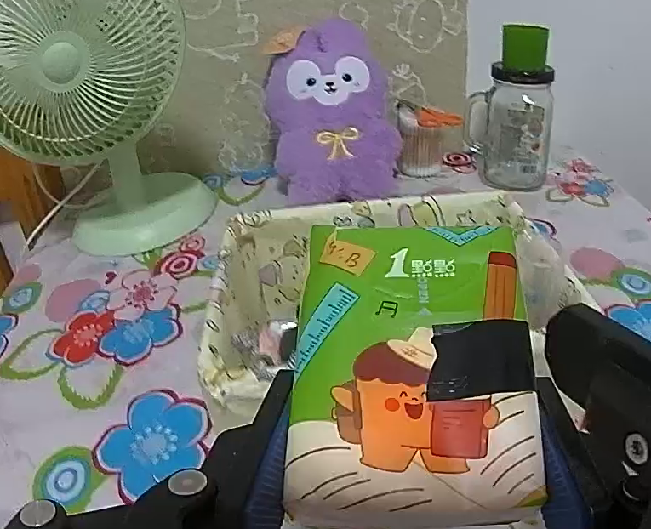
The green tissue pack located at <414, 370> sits 10.5 cm from the camera.
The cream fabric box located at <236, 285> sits 31.1 cm from the camera.
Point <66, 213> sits 61.5 cm from the camera.
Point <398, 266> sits 12.1 cm from the camera.
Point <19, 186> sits 61.5 cm from the camera.
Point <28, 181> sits 61.1 cm from the camera.
